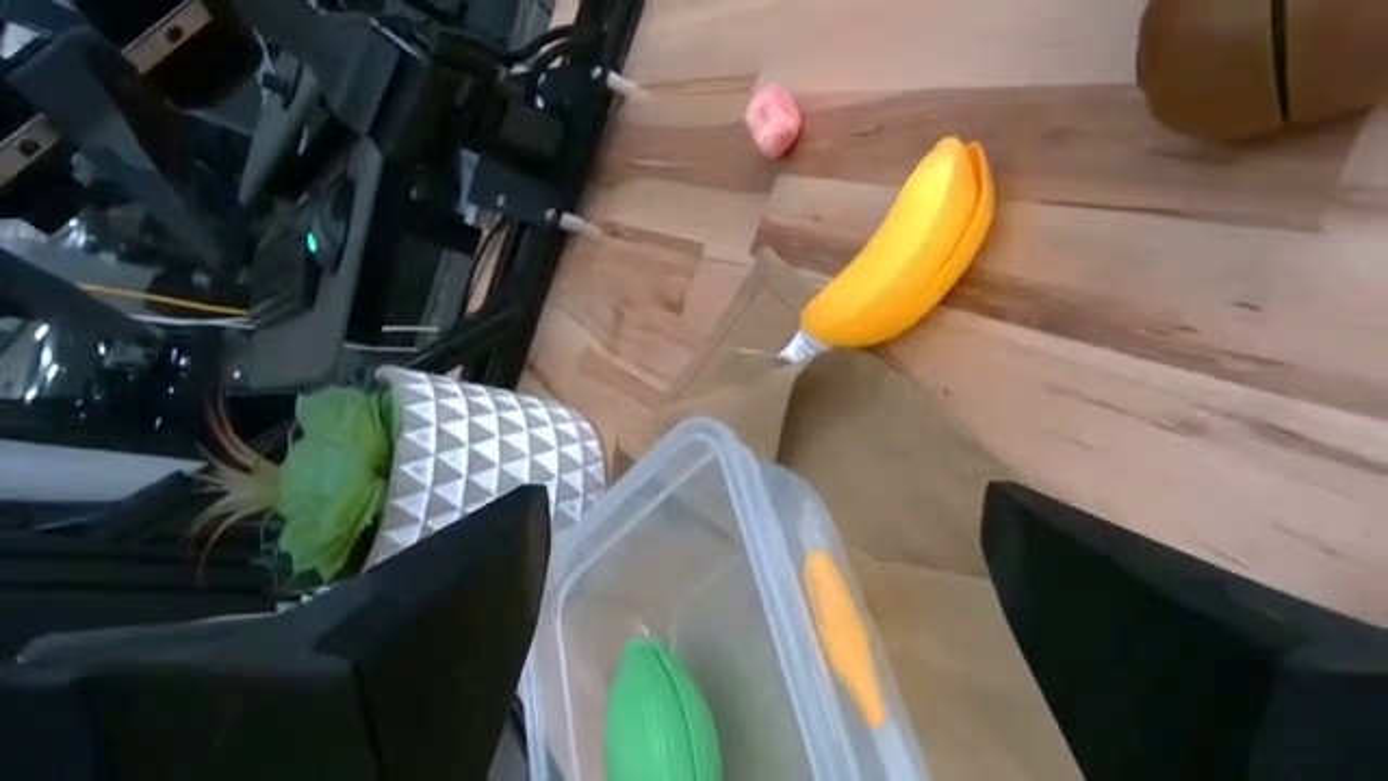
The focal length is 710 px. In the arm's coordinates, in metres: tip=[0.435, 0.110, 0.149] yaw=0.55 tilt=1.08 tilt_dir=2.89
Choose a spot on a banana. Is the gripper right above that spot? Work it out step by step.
Banana: pixel (898, 250)
Going straight down, the gripper lands at: (1174, 567)
Offset right in the picture ≈ -0.058 m
Offset up in the picture ≈ 0.115 m
Picture right, in the arm's axes = (cos(yaw), sin(yaw)) = (cos(0.55), sin(0.55)) = (0.853, 0.523)
Picture up, in the arm's axes = (-sin(yaw), cos(yaw)) = (-0.523, 0.853)
Move = offset right * picture right + offset up * picture up = -0.058 * (0.853, 0.523) + 0.115 * (-0.523, 0.853) = (-0.110, 0.068) m
New position = tip + move = (0.435, 0.110) + (-0.110, 0.068) = (0.325, 0.178) m
Length of the move = sqrt((-0.110)^2 + 0.068^2) = 0.129 m
Lined up (within 0.02 m)? 0.129 >= 0.02, so no
